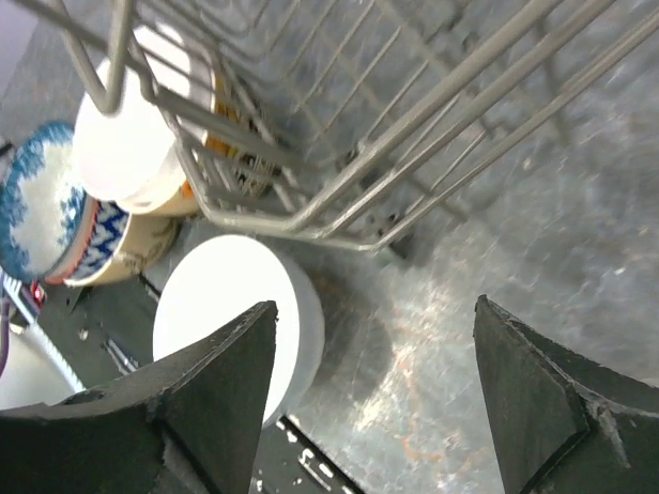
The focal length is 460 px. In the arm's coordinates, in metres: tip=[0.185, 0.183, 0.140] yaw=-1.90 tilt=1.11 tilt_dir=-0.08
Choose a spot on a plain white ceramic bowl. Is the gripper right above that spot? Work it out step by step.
Plain white ceramic bowl: pixel (232, 275)
Spot straight below the gripper: (482, 320)
Gap right in the image ~ -0.154 m
Gap up in the image ~ 0.031 m
Image right, in the arm's axes = (cos(yaw), sin(yaw)) = (cos(-1.90), sin(-1.90)) = (-0.323, -0.946)
Image up, in the arm's axes = (-sin(yaw), cos(yaw)) = (0.946, -0.323)
Move = gap right * image right + gap up * image up = -0.154 * (-0.323, -0.946) + 0.031 * (0.946, -0.323) = (0.079, 0.136) m
Goal = tip + move = (0.185, 0.183) + (0.079, 0.136) = (0.264, 0.319) m
Distance to move = sqrt(0.079**2 + 0.136**2) = 0.157 m
Lined up (within 0.02 m)? 0.157 >= 0.02, so no
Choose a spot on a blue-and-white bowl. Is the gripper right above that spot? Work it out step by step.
Blue-and-white bowl: pixel (46, 207)
Spot straight below the gripper: (482, 320)
Gap right in the image ~ -0.335 m
Gap up in the image ~ 0.094 m
Image right, in the arm's axes = (cos(yaw), sin(yaw)) = (cos(-1.90), sin(-1.90)) = (-0.323, -0.946)
Image up, in the arm's axes = (-sin(yaw), cos(yaw)) = (0.946, -0.323)
Move = gap right * image right + gap up * image up = -0.335 * (-0.323, -0.946) + 0.094 * (0.946, -0.323) = (0.197, 0.287) m
Goal = tip + move = (0.185, 0.183) + (0.197, 0.287) = (0.382, 0.470) m
Distance to move = sqrt(0.197**2 + 0.287**2) = 0.348 m
Lined up (within 0.02 m)? 0.348 >= 0.02, so no
